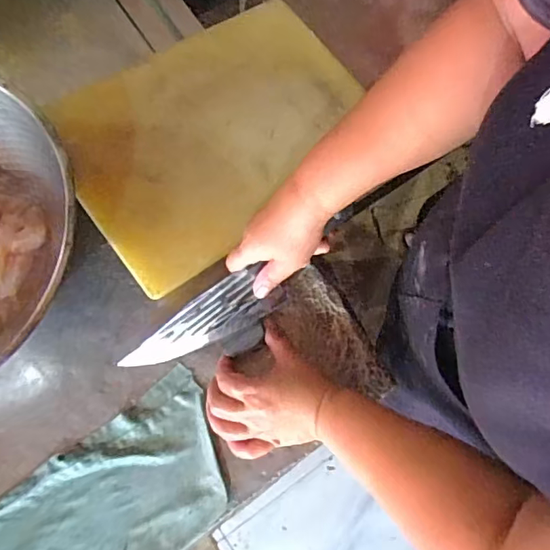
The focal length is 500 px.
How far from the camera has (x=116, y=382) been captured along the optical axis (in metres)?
0.575

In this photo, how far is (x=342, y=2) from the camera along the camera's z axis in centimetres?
82.3

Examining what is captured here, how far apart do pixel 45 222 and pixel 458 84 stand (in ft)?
1.520

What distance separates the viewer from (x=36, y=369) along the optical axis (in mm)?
584

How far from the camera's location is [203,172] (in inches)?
22.89

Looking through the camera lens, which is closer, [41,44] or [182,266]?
[182,266]

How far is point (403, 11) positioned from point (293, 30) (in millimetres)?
287

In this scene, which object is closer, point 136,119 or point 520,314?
point 520,314

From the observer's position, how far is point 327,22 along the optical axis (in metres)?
0.823

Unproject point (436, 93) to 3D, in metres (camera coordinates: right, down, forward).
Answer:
(0.126, -0.140, 0.373)

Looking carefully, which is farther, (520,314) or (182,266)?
(182,266)

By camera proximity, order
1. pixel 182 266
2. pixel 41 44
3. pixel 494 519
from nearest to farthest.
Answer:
pixel 494 519, pixel 182 266, pixel 41 44

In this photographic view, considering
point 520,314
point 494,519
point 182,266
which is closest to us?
point 520,314

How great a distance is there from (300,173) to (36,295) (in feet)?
1.115

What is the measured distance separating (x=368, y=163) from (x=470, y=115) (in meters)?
0.088

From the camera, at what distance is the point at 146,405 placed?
0.564 m

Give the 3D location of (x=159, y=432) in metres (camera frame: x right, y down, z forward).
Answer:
(-0.118, 0.168, 0.557)

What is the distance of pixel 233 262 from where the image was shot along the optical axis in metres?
0.505

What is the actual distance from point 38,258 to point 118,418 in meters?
0.197

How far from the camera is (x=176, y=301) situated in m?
0.585

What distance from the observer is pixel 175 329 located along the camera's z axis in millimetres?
541

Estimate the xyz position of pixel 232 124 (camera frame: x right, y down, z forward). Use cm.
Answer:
(-4.5, -17.8, 60.0)

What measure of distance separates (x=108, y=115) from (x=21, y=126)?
0.291 ft
